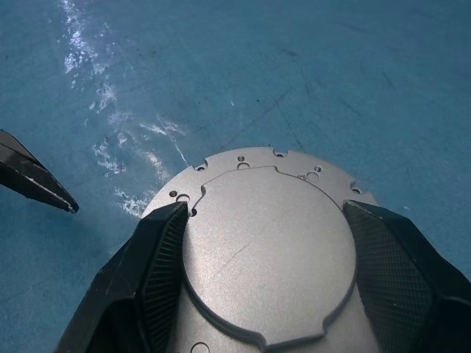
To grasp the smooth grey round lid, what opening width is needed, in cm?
5.2
